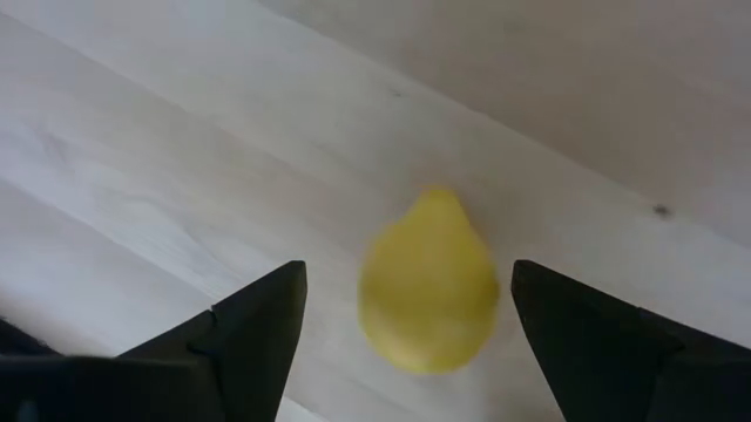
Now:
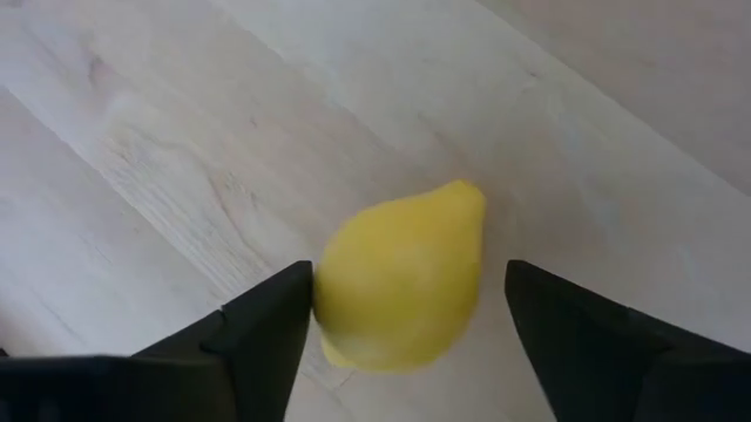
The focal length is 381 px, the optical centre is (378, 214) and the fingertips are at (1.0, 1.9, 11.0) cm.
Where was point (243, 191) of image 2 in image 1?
[208, 227]
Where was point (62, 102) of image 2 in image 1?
[38, 175]
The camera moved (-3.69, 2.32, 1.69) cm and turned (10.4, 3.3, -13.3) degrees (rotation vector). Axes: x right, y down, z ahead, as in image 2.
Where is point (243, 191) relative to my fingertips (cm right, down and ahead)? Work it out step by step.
Match in image 1: (208, 227)
Lens distortion: small
Without the rotation = (208, 227) rotated by (-10.4, -3.3, 13.3) degrees = (172, 254)
Shift in x = 172 - 243 = -71 px
Pixels from centre = 172 - 378 = -206 px
Depth = (focal length · move right - pixels from centre · move ahead) / shift = (381 · (-3.69) - (-206) · 1.69) / (-71) = (-1405.89 - (-348.14)) / (-71) = -1057.75 / (-71) = 14.9 cm
Right of the camera = (x - centre x) · depth / focal length = (243 - 378) · 14.9 / 381 = -5.3 cm
Down from the camera = (y - centre y) · depth / focal length = (191 - 214) · 14.9 / 381 = -0.9 cm
From the fingertips = (right, down, depth) - fingertips = (-5.3, -0.9, 14.9) - (1.0, 1.9, 11.0) = (-6.3, -2.8, 3.9) cm
If I closed now, would that point be between the fingertips? no
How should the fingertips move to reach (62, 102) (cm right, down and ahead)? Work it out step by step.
Match in image 1: (38, 175)
Lens distortion: small
Without the rotation = (38, 175) rotated by (-10.4, -3.3, 13.3) degrees = (16, 161)
Shift in y = 161 - 102 = 59 px
Pixels from centre = 161 - 214 = -53 px
Depth = (focal length · move down - pixels from centre · move ahead) / shift = (381 · 2.32 - (-53) · 1.69) / 59 = (883.92 - (-89.57)) / 59 = 973.49 / 59 = 16.5 cm
Right of the camera ≈ -13.9 cm
Down from the camera ≈ -4.9 cm
From the fingertips = (right, down, depth) - fingertips = (-13.9, -4.9, 16.5) - (1.0, 1.9, 11.0) = (-14.9, -6.8, 5.5) cm
If I closed now, would that point be between the fingertips? no
